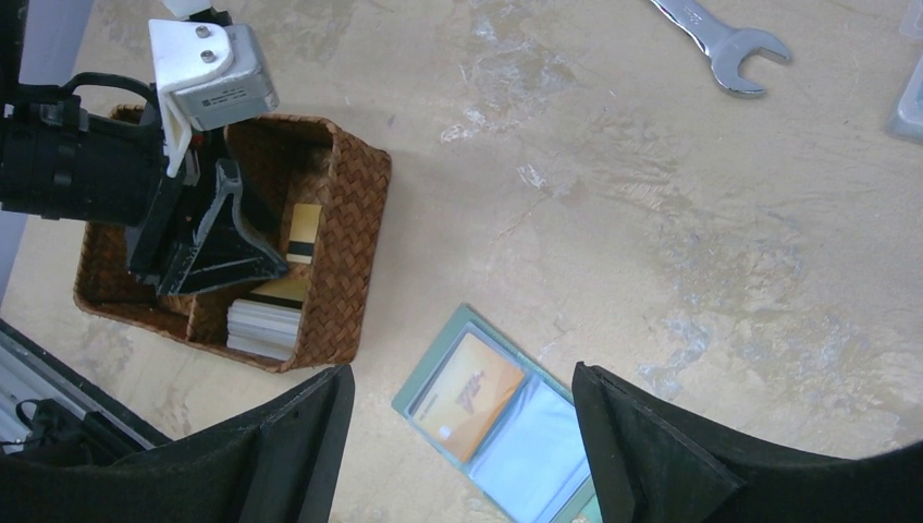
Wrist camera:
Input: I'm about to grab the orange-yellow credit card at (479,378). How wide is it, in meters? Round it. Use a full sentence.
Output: Width-wise, the orange-yellow credit card at (479,378) comes in at 0.06m.
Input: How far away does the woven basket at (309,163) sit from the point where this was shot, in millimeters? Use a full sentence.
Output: The range from the camera to the woven basket at (309,163) is 442mm.
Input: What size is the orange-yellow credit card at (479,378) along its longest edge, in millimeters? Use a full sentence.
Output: The real-world length of the orange-yellow credit card at (479,378) comes to approximately 85mm.
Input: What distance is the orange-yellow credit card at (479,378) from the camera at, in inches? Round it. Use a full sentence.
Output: In camera coordinates, the orange-yellow credit card at (479,378) has a depth of 14in.
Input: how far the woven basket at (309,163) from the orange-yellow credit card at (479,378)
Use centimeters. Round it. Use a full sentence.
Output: From the woven basket at (309,163) to the orange-yellow credit card at (479,378) it is 25cm.
